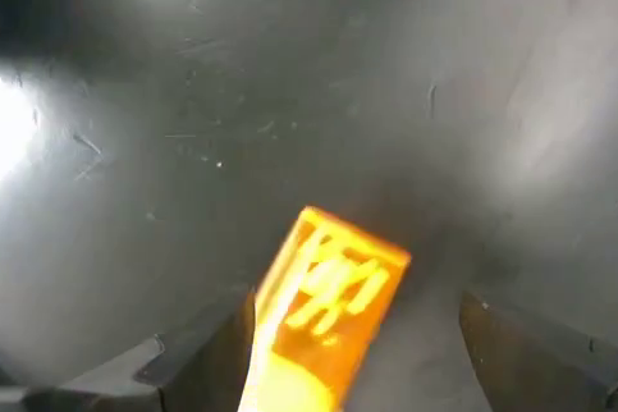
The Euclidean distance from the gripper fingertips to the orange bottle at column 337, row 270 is 1.3 centimeters.
